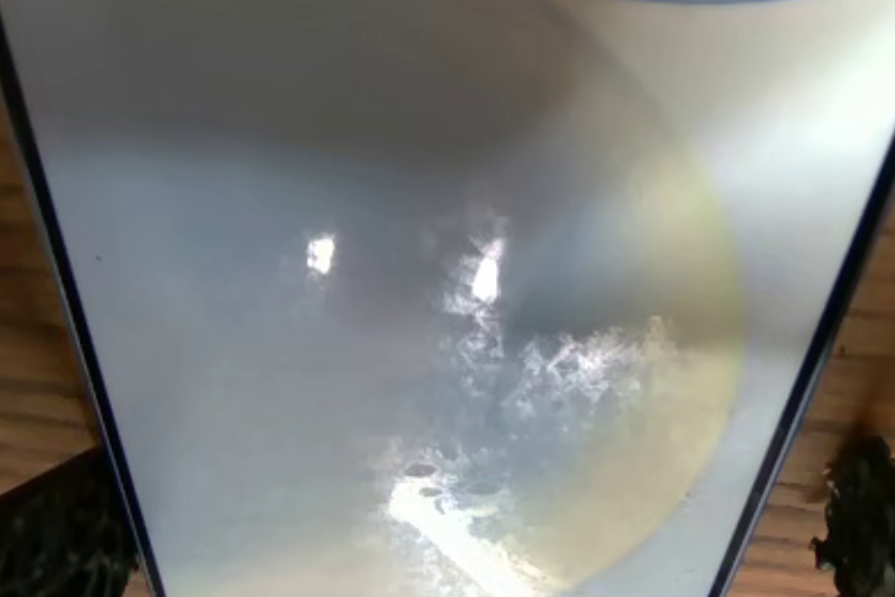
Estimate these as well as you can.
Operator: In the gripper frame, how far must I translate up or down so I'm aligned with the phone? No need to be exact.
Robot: 6cm up
